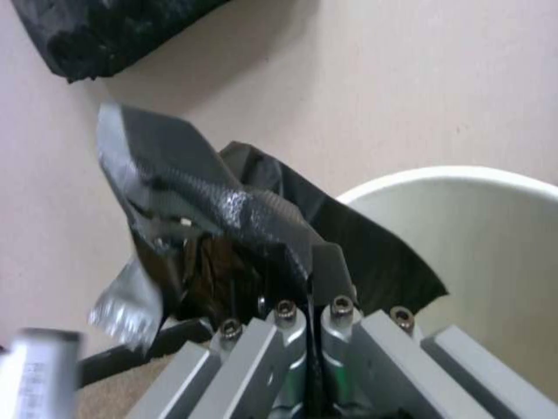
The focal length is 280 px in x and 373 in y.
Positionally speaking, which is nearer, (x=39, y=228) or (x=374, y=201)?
(x=374, y=201)

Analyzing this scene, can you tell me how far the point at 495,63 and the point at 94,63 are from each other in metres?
0.481

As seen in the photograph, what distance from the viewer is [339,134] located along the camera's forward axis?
1.338 ft

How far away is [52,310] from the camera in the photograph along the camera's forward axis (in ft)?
1.702

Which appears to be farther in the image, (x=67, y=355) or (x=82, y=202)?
(x=82, y=202)

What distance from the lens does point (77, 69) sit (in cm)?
27.9

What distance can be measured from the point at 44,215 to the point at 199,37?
1.063 ft

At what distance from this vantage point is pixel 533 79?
381mm

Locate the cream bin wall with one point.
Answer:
(494, 244)

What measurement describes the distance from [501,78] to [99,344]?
2.521 feet

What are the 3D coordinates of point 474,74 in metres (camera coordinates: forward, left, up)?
(0.376, -0.263, 0.139)

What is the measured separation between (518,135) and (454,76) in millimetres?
136

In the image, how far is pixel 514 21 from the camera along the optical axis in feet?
1.149

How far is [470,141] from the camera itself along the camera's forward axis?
1.372 feet

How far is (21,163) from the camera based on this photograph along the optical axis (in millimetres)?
396

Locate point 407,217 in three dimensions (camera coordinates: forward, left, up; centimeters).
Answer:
(22.7, -10.3, -0.4)

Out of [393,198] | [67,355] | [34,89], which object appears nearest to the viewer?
[67,355]

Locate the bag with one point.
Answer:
[244, 215]

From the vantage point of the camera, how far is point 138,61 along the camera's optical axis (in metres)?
0.355
